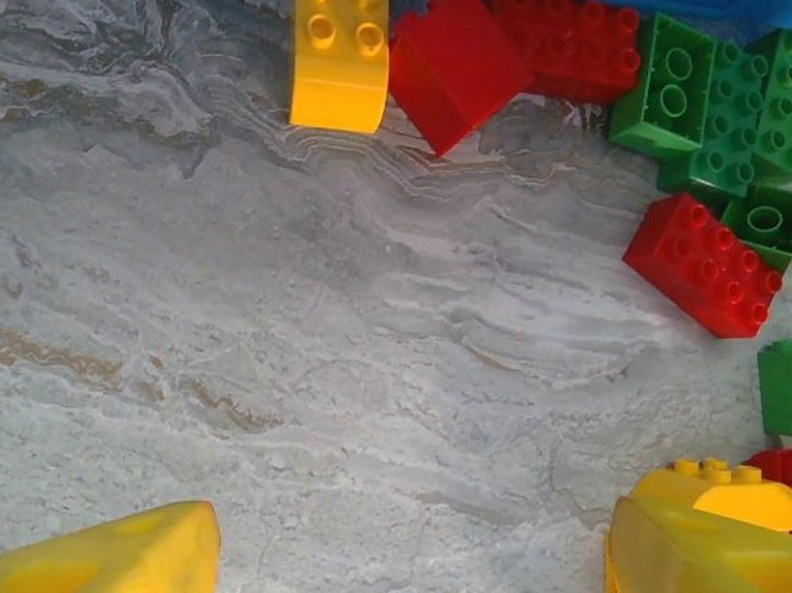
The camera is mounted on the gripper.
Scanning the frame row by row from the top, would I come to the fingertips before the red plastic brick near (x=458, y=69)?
No.
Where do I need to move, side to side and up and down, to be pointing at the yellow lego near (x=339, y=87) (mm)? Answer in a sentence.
Move 24 mm left and 65 mm up to align with the yellow lego near (x=339, y=87).
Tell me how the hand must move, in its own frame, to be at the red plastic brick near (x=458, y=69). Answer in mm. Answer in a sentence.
Using the gripper's own axes, the move from the fingertips to the red plastic brick near (x=458, y=69) is 15 mm right, 70 mm up and 132 mm forward.
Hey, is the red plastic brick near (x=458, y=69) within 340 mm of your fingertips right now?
yes
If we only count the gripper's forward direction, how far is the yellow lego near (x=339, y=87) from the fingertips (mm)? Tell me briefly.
The yellow lego near (x=339, y=87): 129 mm.
